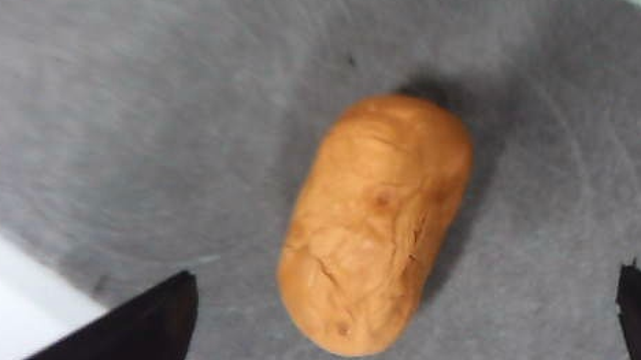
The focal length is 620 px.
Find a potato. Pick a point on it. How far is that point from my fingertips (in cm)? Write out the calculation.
Where the fingertips would meet: pixel (411, 289), depth: about 12.3 cm
Potato: pixel (382, 192), depth: about 19.3 cm
Ahead = object depth - fingertip depth = 19.3 - 12.3 = 7.0 cm
Right of the fingertips: about -0.8 cm
Down from the fingertips: about -1.4 cm
Straight-line distance = sqrt(ahead^2 + right^2 + down^2) = sqrt(7.0^2 + (-0.8)^2 + (-1.4)^2) = 7.2 cm
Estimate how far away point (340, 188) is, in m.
0.196
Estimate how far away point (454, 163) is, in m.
0.199
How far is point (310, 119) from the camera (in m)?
0.245
